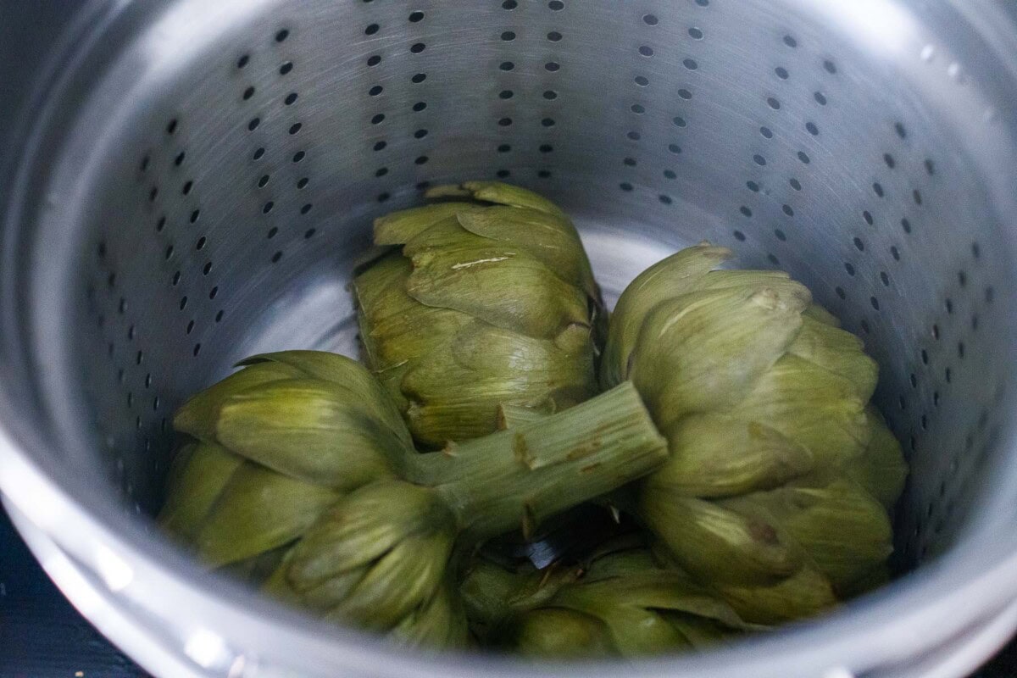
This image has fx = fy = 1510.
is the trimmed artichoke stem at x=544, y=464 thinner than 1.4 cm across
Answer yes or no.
No
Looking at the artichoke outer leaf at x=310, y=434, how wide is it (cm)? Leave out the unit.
2.8
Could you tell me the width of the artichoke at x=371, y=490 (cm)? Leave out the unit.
7.5
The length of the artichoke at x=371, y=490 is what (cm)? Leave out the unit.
14.0
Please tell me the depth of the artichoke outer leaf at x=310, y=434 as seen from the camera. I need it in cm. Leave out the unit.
42.1
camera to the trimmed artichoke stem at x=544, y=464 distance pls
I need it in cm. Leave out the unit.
43.4
